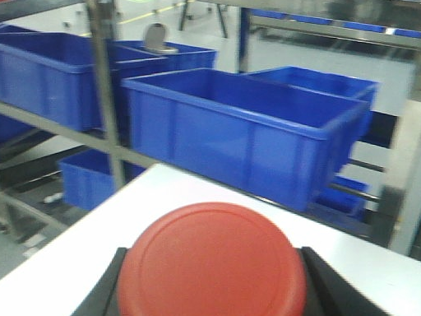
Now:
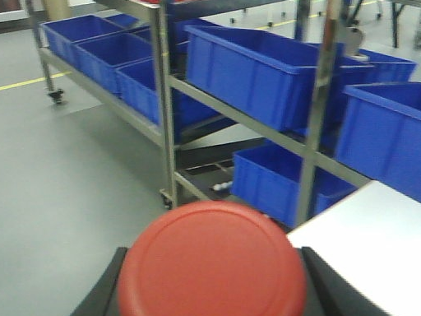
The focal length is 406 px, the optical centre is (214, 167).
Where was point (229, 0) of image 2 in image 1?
[21, 4]
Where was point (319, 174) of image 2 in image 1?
[127, 167]
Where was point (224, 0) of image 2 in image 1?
[15, 4]
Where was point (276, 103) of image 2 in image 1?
[69, 104]
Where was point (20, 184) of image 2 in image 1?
out of view
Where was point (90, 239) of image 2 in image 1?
out of view
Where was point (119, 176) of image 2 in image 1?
out of view
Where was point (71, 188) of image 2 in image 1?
out of view
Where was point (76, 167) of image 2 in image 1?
out of view
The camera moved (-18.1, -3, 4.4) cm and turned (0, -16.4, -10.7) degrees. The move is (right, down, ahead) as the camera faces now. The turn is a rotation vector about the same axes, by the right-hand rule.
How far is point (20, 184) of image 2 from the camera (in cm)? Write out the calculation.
Same point in image 1: out of view, so can't triangulate
Depth ~ 199.5 cm
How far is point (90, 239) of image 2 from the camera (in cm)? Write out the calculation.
Same point in image 1: out of view, so can't triangulate
Depth ~ 167.8 cm
